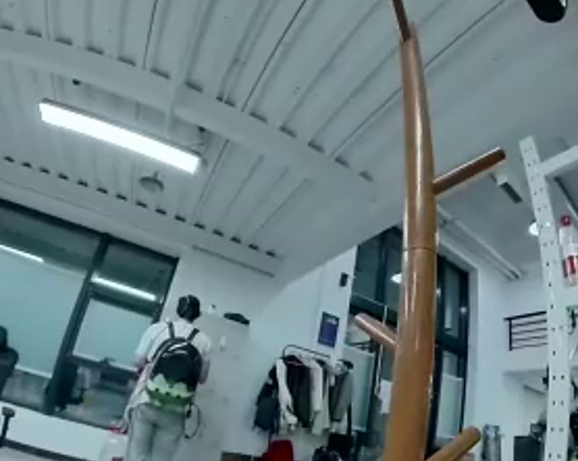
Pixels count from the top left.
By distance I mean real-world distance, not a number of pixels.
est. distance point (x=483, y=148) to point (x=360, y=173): 0.95 m
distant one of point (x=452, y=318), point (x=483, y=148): point (x=452, y=318)
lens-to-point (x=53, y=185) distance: 3.25 m
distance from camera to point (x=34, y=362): 2.77 m
